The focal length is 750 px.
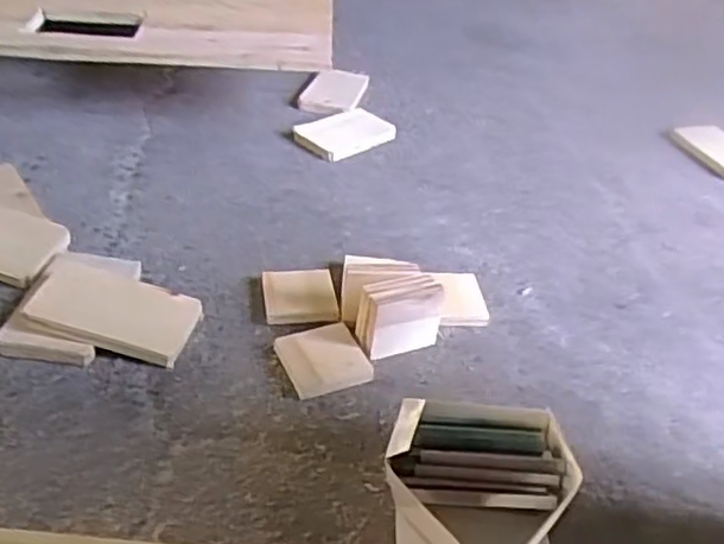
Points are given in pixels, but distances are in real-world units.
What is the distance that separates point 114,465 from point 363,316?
0.845 ft

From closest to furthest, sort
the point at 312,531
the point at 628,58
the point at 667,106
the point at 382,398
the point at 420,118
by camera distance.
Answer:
1. the point at 312,531
2. the point at 382,398
3. the point at 420,118
4. the point at 667,106
5. the point at 628,58

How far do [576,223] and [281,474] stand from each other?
53.3 centimetres

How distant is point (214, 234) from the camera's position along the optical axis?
0.868 meters

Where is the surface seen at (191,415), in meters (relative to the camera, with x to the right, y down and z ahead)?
(-0.151, 0.127, 0.667)

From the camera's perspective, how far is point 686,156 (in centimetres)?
112.7

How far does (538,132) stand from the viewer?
1.147 meters

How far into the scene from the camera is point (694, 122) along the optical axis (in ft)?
4.015

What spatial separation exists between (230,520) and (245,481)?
3.6 centimetres

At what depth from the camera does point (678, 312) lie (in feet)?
2.758

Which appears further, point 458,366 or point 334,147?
point 334,147

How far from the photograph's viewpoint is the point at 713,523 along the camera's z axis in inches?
24.60

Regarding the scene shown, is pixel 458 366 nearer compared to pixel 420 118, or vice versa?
pixel 458 366

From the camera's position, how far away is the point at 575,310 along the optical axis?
2.727 feet

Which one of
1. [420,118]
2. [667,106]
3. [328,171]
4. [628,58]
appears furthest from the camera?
[628,58]

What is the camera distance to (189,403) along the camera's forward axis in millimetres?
680

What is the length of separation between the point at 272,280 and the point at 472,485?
0.312 meters

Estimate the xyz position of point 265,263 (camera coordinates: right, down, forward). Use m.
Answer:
(-0.108, -0.010, 0.842)

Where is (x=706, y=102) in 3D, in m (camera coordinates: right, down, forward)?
(0.591, -0.290, 1.289)

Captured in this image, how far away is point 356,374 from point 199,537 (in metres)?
0.210

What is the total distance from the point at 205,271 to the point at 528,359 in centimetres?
35.6

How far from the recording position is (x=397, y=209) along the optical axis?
0.946m

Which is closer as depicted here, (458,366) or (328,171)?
(458,366)
